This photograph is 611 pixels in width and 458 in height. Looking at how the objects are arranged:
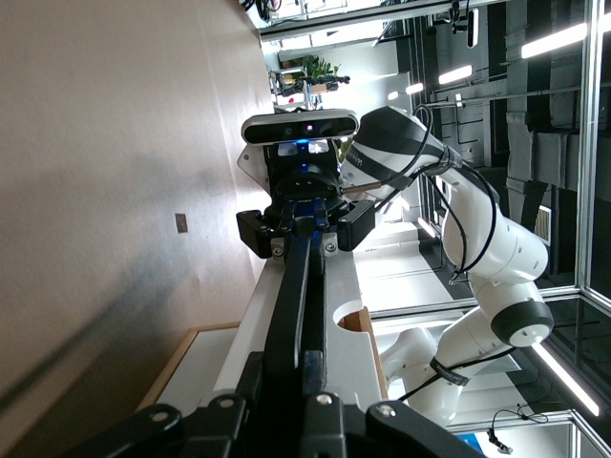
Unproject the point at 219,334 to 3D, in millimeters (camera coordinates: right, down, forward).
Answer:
(-99, 112, 409)

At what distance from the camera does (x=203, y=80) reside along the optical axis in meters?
0.616

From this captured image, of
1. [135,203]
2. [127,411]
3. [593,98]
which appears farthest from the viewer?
[593,98]

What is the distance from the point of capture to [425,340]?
0.906m

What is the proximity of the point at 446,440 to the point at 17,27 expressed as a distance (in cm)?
33.1

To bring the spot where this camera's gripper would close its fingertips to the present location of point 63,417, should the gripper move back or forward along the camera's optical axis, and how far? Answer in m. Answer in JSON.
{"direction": "forward", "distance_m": 0.069}

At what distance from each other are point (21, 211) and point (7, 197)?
0.038 feet

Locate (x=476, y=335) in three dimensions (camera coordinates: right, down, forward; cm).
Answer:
(34.9, 21.2, 76.3)

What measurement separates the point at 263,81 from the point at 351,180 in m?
0.889

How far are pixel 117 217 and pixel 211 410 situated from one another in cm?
25.8

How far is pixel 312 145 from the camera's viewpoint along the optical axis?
0.319 meters

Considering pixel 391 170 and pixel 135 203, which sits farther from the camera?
pixel 391 170

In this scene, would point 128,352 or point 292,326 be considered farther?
point 128,352

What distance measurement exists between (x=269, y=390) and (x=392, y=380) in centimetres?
87.3

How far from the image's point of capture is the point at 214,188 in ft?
1.941

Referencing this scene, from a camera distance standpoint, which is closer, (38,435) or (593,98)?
(38,435)

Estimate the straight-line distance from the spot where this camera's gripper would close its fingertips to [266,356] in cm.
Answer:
2.6

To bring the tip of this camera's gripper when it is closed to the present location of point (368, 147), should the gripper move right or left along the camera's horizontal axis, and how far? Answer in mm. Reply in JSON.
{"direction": "right", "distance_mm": 96}

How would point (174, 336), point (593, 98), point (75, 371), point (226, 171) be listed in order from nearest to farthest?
point (75, 371) → point (174, 336) → point (226, 171) → point (593, 98)

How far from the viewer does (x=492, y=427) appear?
1.684m

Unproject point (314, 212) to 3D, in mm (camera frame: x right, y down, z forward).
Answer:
(5, -16, 290)

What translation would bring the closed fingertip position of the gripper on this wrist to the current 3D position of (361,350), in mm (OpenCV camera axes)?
(38, -1, 27)

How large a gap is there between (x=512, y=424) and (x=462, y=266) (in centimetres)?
149.1

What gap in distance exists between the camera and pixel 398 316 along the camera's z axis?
153.3 cm

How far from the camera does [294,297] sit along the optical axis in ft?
0.596

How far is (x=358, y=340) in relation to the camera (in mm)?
200

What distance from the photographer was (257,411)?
13.4 cm
